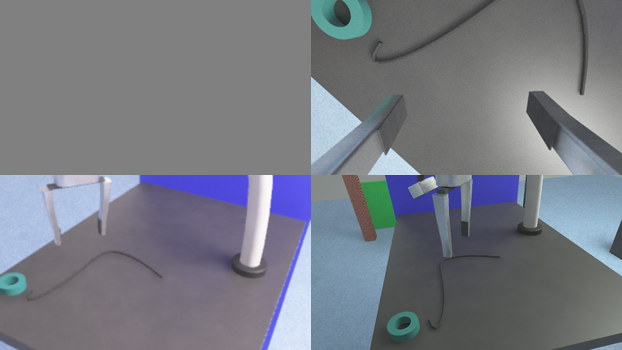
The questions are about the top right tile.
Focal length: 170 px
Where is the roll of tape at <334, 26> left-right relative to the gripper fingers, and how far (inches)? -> 6.0 inches left
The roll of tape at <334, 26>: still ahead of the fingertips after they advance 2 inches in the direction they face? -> Yep
